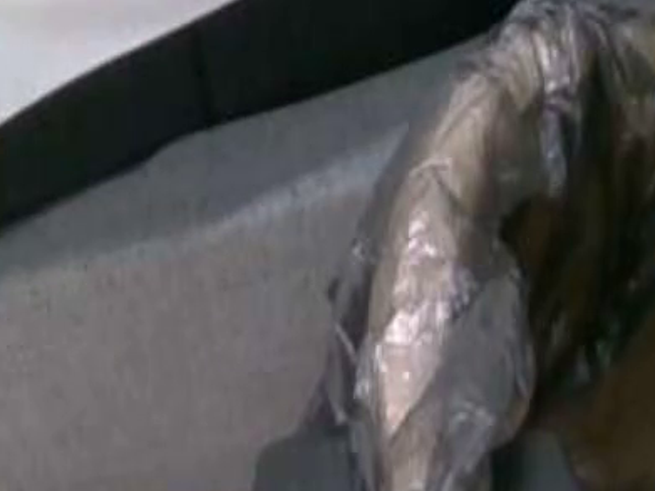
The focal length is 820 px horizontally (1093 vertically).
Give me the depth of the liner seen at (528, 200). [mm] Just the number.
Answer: 151
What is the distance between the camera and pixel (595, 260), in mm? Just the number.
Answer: 174
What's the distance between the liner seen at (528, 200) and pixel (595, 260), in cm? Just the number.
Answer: 3
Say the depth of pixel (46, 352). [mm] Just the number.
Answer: 413
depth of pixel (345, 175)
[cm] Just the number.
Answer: 38
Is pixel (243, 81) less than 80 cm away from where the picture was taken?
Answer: Yes.
